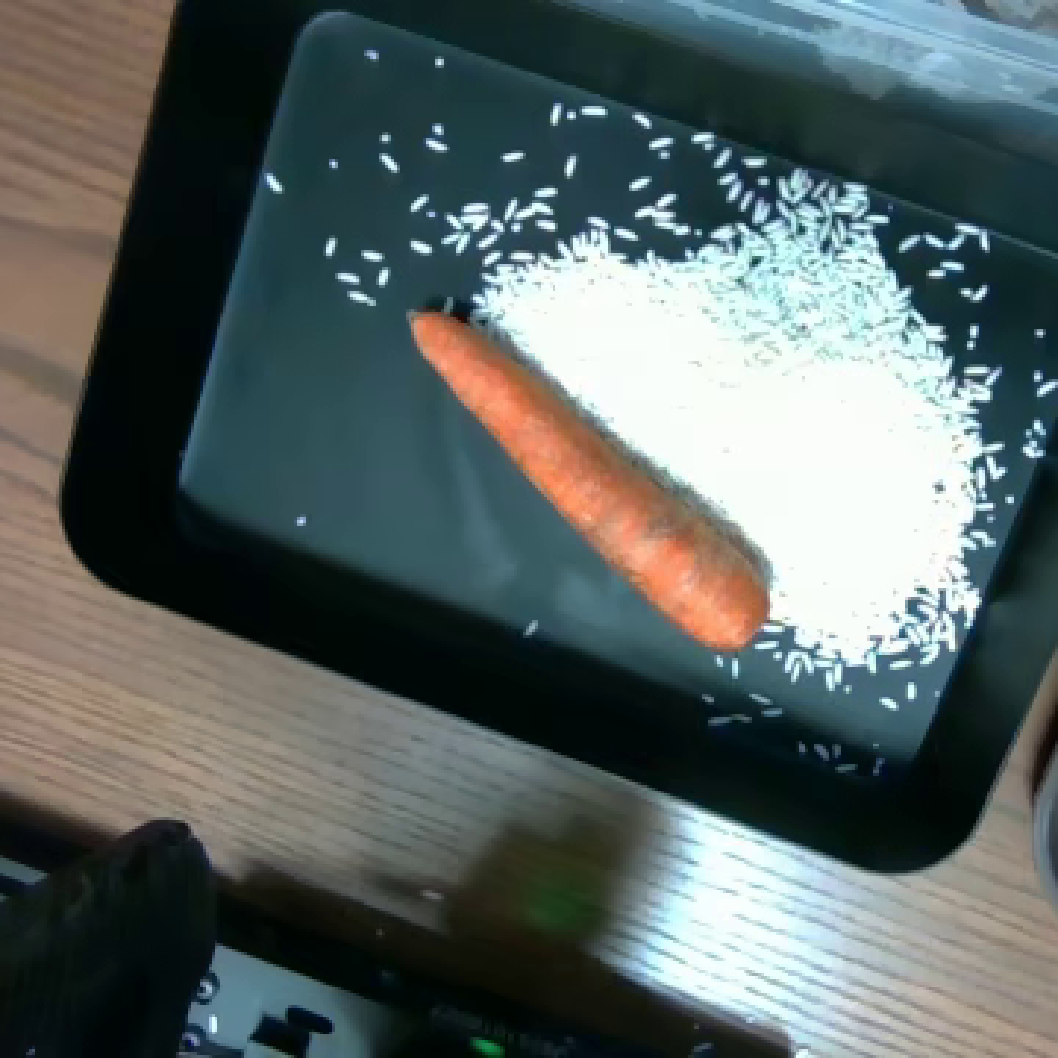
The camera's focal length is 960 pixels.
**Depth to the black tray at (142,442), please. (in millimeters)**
286 mm

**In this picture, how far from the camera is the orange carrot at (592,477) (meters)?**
0.271 m

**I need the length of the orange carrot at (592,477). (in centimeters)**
13.3 cm

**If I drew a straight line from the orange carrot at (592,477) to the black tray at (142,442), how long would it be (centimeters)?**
13.8 cm

